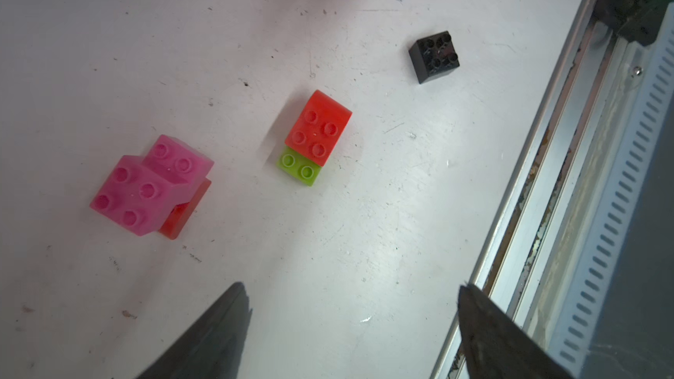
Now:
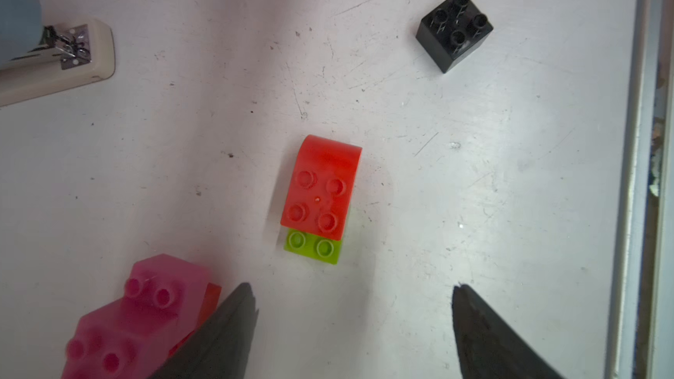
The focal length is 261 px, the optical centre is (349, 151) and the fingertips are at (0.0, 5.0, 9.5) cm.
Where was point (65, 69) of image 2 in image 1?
out of view
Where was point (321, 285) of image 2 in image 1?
[291, 202]
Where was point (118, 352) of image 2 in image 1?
[154, 185]
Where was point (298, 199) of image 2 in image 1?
[303, 128]
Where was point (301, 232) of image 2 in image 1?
[293, 155]
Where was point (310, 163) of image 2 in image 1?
[317, 107]
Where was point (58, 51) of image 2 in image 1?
out of view
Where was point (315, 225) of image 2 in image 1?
[309, 150]
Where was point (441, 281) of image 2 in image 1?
[376, 223]
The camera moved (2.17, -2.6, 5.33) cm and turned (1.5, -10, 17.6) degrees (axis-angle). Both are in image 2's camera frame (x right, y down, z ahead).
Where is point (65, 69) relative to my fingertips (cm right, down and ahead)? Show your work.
In image 1: out of view, so can't triangulate
Depth ≈ 17.6 cm
Right of the camera ≈ -19.3 cm
Down from the camera ≈ -5.2 cm
Offset = (right, down, depth) - fingertips = (-19.3, -5.2, 17.6) - (0.0, 5.0, 9.5) = (-19.3, -10.2, 8.1) cm
If I closed now, would that point be between the fingertips? no
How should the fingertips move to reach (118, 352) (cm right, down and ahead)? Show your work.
In image 1: (154, 185)
Lens distortion: small
With the camera's turn undone = (154, 185) rotated by (-1.5, 10, -17.6) degrees = (234, 234)
Parallax in y = 234 - 352 = -118 px
Pixels from centre = 234 - 151 = 83 px
Depth = (focal length × move down - pixels from centre × move ahead) / parallax = (261 × (-2.6) - 83 × 5.33) / (-118) = (-678.6 - 442.39) / (-118) = -1120.99 / (-118) = 9.5 cm
Right of the camera ≈ -8.5 cm
Down from the camera ≈ 6.9 cm
Offset = (right, down, depth) - fingertips = (-8.5, 6.9, 9.5) - (0.0, 5.0, 9.5) = (-8.5, 1.9, 0.0) cm
If I closed now, would that point be between the fingertips? no
